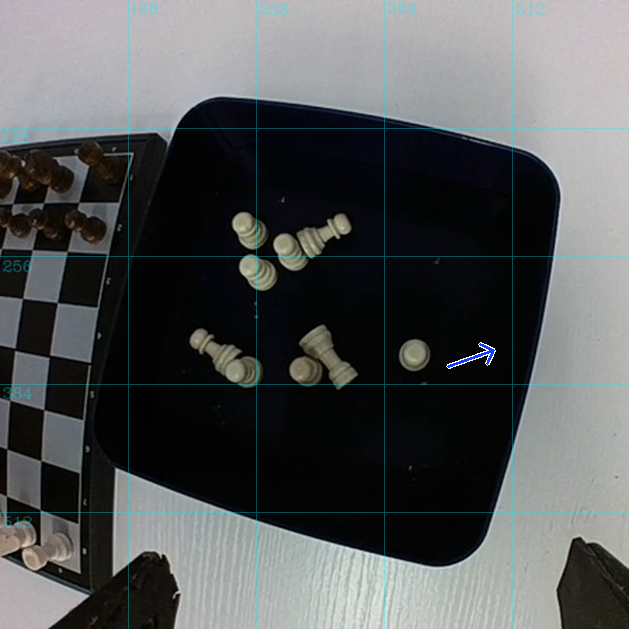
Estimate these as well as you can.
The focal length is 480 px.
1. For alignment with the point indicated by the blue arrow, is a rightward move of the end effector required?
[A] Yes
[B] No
A
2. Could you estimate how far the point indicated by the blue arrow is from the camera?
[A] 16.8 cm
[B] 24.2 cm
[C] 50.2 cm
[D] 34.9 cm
B
